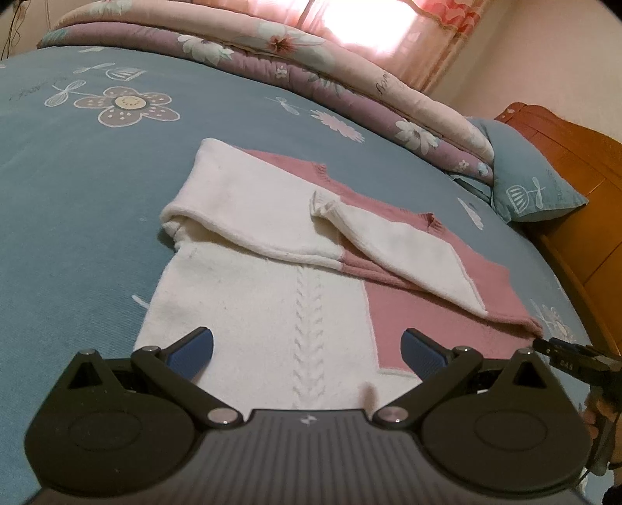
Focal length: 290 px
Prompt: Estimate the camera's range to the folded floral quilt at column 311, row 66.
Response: 28.1 inches, roughly.

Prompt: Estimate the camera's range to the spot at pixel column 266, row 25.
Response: 24.8 inches, roughly.

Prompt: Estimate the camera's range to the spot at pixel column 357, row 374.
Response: 6.9 inches, roughly.

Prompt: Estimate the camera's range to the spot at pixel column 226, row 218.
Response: 8.2 inches, roughly.

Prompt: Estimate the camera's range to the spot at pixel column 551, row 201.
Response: 29.3 inches, roughly.

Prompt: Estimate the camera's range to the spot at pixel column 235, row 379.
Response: 5.5 inches, roughly.

